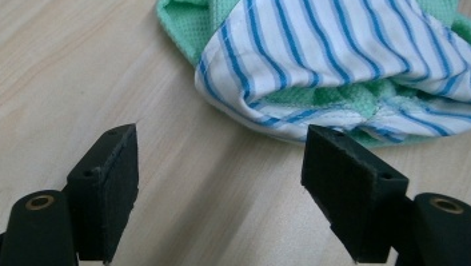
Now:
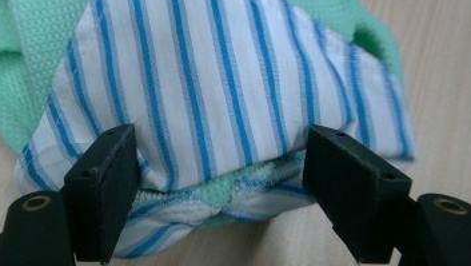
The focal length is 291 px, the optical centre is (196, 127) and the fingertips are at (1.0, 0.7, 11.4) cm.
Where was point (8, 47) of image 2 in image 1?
out of view
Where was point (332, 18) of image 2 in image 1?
[436, 10]
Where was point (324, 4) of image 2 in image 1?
out of view
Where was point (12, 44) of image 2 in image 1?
out of view
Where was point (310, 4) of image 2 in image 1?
out of view
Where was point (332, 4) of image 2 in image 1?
[436, 0]
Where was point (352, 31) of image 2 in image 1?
[451, 22]
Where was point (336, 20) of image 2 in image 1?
[439, 12]
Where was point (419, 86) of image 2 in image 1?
out of view
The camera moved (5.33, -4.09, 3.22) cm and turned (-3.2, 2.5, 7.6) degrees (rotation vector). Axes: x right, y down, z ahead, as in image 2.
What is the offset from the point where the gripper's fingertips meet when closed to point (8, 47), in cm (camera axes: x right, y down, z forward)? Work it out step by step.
Same point in image 1: out of view, so can't triangulate
Depth ≈ 12.0 cm
Right of the camera = (x - centre x) × depth / focal length = (8 - 196) × 12.0 / 291 = -7.8 cm
Down from the camera = (y - centre y) × depth / focal length = (47 - 127) × 12.0 / 291 = -3.3 cm
Offset = (right, down, depth) - fingertips = (-7.8, -3.3, 12.0) - (1.0, 0.7, 11.4) = (-8.8, -4.0, 0.6) cm
Between the fingers? no
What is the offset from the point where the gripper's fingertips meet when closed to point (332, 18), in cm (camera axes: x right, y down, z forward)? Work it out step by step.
Same point in image 1: (436, 10)
Lens distortion: small
Corrected for the turn = (436, 10) rotated by (3.2, -2.5, -7.6) degrees = (403, -35)
Parallax in x = 403 - 332 = 71 px
Pixels from centre = 403 - 196 = 207 px
Depth = (focal length × move right - pixels from centre × move ahead) / parallax = (291 × 5.33 - 207 × 3.22) / 71 = (1551.03 - 666.54) / 71 = 884.49 / 71 = 12.5 cm
Right of the camera = (x - centre x) × depth / focal length = (332 - 196) × 12.5 / 291 = 5.8 cm
Down from the camera = (y - centre y) × depth / focal length = (18 - 127) × 12.5 / 291 = -4.7 cm
Offset = (right, down, depth) - fingertips = (5.8, -4.7, 12.5) - (1.0, 0.7, 11.4) = (4.8, -5.4, 1.1) cm
Between the fingers? no
